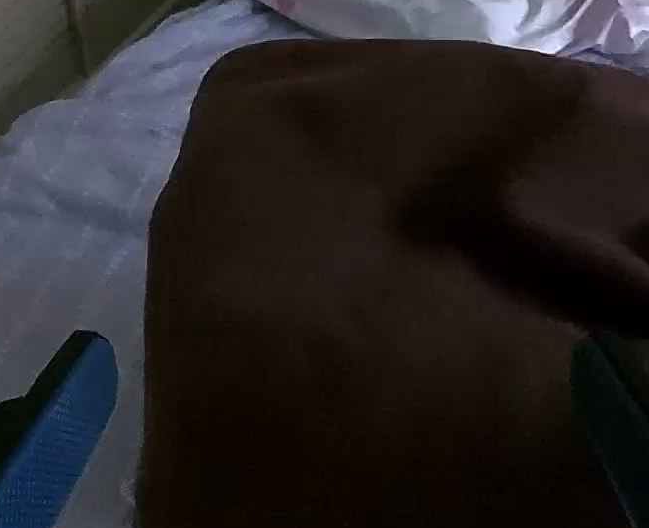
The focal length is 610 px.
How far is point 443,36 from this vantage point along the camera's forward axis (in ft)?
2.298

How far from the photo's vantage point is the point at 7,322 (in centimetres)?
48.2

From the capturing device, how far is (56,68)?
1367mm

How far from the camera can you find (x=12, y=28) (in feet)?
3.789

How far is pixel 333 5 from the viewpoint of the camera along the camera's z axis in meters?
0.753

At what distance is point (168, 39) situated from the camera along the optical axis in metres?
0.766

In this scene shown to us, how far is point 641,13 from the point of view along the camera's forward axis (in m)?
0.659

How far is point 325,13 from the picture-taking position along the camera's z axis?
0.762m
